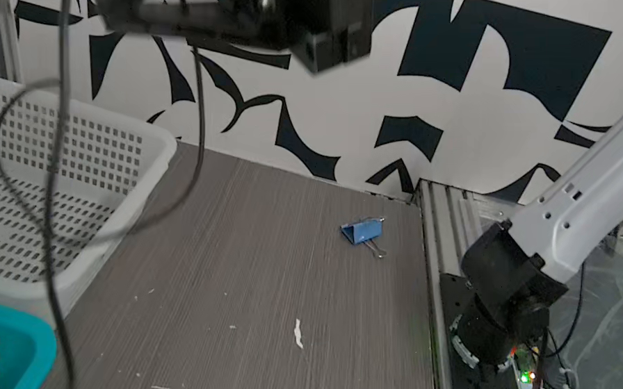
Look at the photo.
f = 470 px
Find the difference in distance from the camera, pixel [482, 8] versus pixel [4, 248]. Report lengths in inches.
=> 5.5
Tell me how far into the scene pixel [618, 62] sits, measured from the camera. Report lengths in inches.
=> 26.2
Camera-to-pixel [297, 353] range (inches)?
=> 19.7
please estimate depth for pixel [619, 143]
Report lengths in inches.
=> 16.4
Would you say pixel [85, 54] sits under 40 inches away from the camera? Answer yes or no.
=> Yes.
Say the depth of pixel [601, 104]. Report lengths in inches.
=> 27.5
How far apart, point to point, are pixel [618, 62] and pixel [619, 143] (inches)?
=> 12.7
